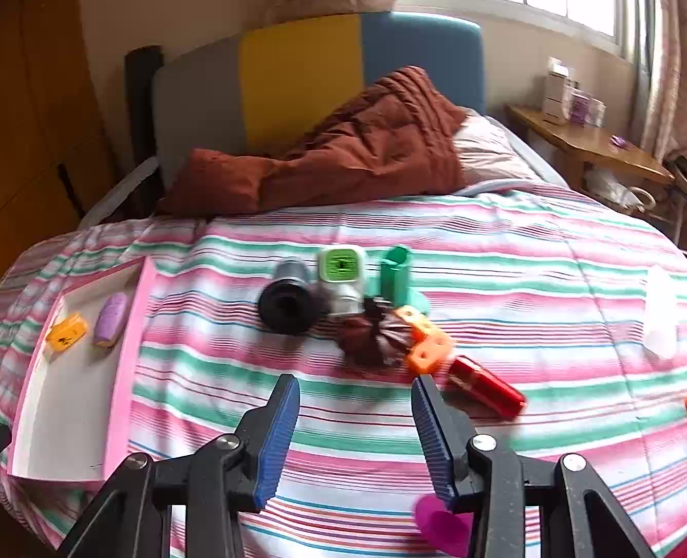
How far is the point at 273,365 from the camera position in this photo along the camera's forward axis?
270mm

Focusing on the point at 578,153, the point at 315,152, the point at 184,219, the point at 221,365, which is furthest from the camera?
the point at 578,153

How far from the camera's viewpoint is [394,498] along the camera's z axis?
17.6 cm

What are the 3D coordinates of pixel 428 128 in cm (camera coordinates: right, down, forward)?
(14.2, -25.9, 48.1)

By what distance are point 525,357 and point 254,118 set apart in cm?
96.3

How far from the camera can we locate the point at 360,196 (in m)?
0.457

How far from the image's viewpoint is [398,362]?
23.5 centimetres

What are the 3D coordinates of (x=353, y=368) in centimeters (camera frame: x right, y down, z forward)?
(0.9, 7.7, 26.3)

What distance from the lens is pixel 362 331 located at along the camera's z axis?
0.817 feet

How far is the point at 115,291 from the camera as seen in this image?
365 millimetres

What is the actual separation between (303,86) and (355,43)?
205 mm

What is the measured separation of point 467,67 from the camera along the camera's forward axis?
742 mm

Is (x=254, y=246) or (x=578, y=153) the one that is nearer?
(x=254, y=246)

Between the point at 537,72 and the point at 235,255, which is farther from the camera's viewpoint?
the point at 537,72

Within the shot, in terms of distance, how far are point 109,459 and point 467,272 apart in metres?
0.399

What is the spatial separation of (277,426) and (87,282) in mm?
450

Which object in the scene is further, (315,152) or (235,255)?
(315,152)

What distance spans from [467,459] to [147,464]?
3.36 inches

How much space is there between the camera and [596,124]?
0.887 meters

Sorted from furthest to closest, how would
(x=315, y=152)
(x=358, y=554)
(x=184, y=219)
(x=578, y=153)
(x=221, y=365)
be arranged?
(x=578, y=153)
(x=184, y=219)
(x=315, y=152)
(x=221, y=365)
(x=358, y=554)

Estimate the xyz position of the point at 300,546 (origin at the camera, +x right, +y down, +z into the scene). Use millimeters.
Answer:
(-30, 172, 149)

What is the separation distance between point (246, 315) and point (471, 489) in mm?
285

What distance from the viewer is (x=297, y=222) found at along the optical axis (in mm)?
438
